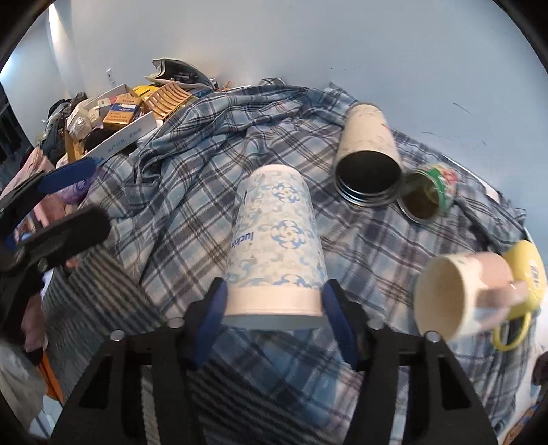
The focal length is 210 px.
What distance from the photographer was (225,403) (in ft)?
0.44

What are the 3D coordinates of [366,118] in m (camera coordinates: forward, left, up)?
(0.233, -0.124, 0.147)

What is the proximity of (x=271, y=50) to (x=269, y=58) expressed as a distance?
0.02 meters

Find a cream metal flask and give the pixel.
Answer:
(368, 154)

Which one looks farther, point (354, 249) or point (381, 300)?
point (354, 249)

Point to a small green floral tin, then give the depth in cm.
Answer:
(432, 195), 18.8 cm

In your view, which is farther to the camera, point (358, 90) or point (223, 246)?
point (358, 90)

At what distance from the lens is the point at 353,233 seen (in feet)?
0.70

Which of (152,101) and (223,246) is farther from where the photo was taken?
(152,101)

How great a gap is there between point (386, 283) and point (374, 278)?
1.05 inches

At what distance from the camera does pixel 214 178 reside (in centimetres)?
29.0

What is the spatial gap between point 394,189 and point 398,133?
20.8 centimetres

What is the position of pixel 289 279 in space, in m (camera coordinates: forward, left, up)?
(0.101, -0.008, -0.025)

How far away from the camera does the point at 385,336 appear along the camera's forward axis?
0.212ft

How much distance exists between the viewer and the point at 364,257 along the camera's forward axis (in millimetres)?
198

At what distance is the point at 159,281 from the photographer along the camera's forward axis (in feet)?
0.70

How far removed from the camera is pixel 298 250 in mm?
115

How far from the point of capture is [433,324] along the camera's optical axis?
13.4cm

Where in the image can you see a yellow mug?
(527, 274)

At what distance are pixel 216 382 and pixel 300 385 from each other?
0.07 metres

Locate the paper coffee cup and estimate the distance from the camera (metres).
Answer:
(274, 246), 0.113 metres
